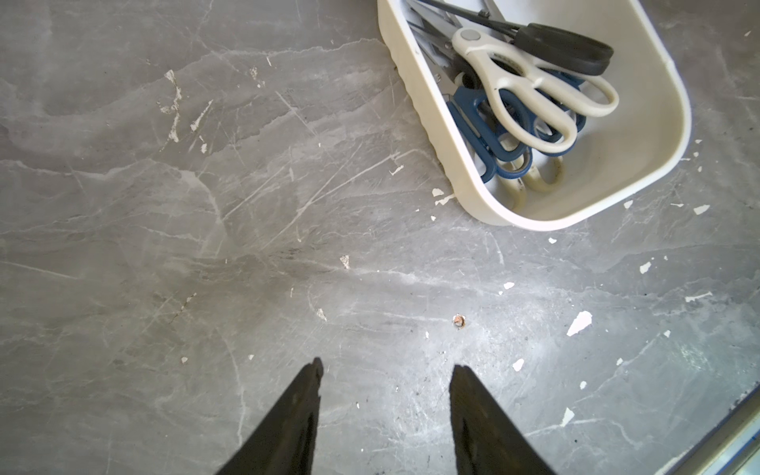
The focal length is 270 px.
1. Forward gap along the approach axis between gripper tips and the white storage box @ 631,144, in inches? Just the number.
5.5
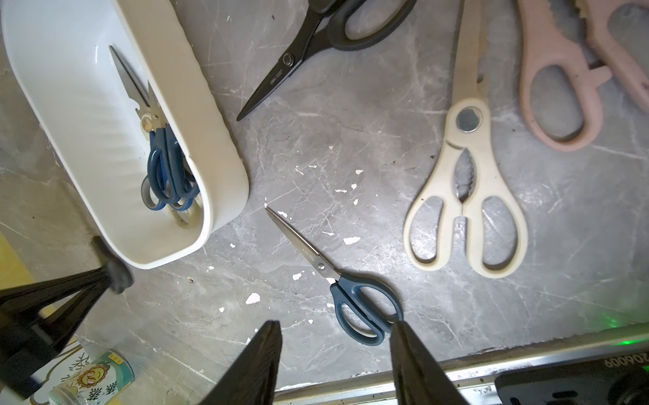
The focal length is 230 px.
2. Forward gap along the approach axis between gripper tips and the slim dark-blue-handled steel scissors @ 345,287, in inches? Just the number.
4.1
